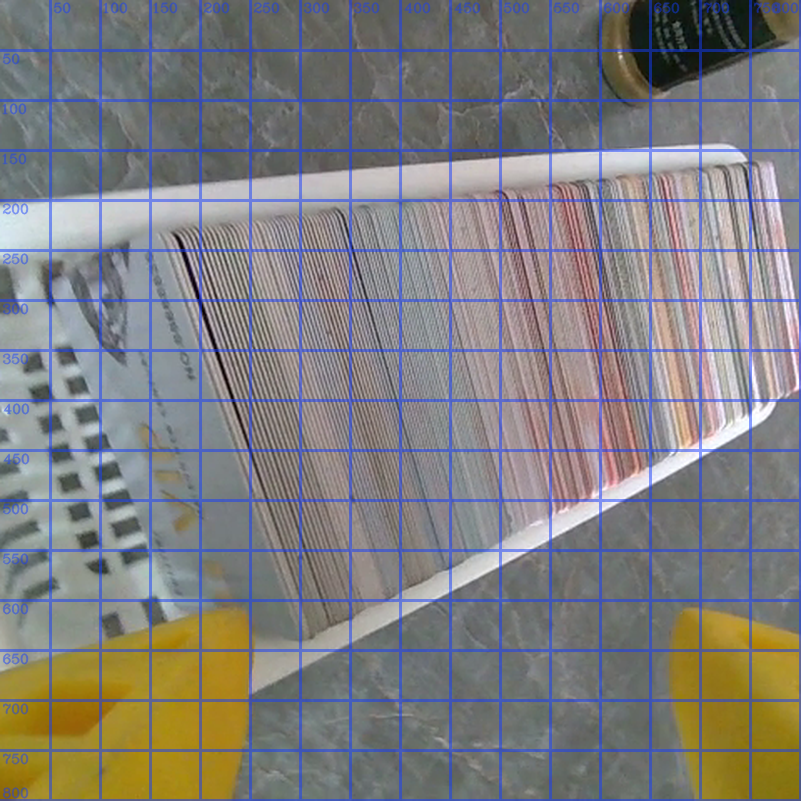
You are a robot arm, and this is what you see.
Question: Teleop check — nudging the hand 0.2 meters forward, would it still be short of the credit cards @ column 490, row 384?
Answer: No.

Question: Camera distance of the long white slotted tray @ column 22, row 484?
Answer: 0.149 meters.

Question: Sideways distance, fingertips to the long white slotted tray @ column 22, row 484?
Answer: 0.102 meters to the left.

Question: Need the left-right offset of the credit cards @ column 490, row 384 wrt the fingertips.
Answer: 0.006 meters to the right.

